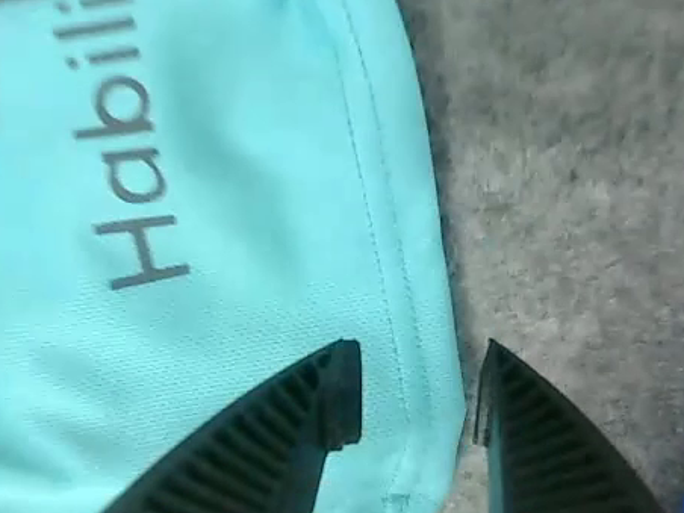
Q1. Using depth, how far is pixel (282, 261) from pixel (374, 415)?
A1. 2.0 inches

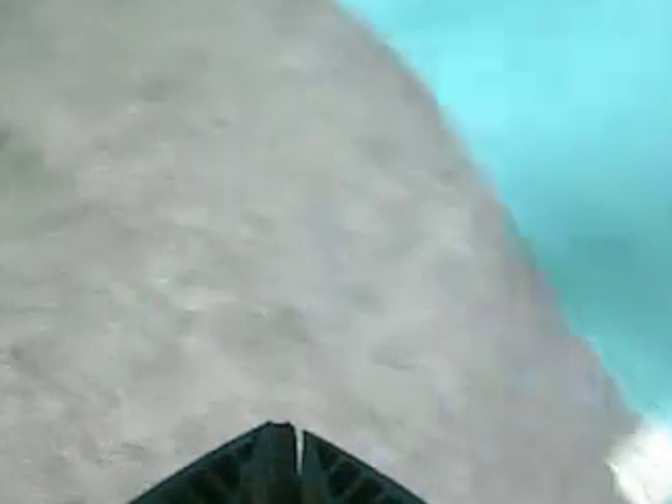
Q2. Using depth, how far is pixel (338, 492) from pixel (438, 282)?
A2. 2.6 inches

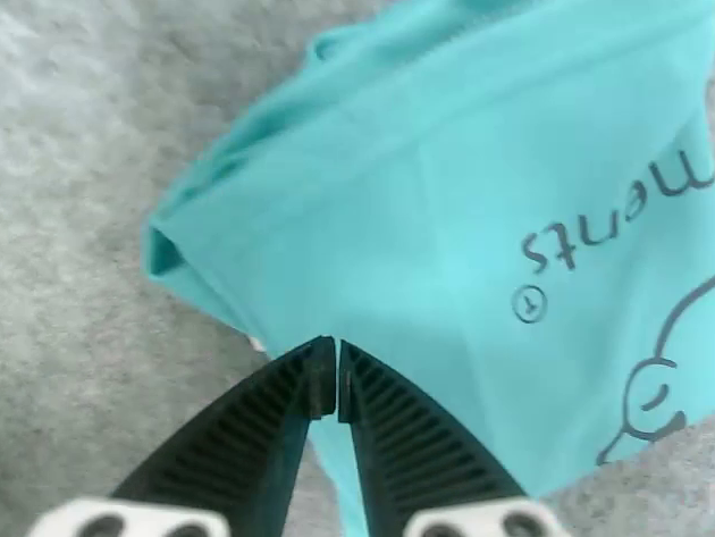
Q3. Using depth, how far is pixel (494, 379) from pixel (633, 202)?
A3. 2.8 inches

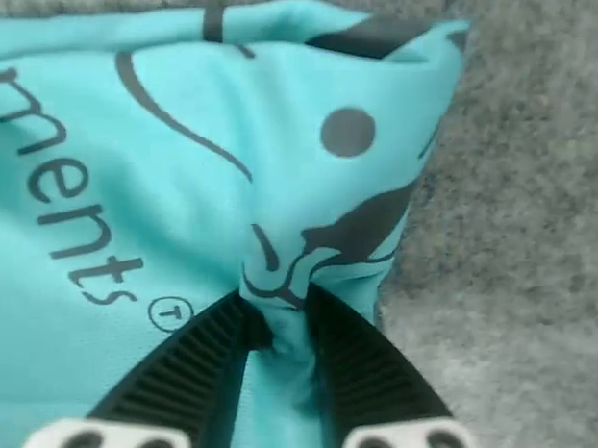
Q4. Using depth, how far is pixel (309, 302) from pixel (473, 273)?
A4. 1.7 inches

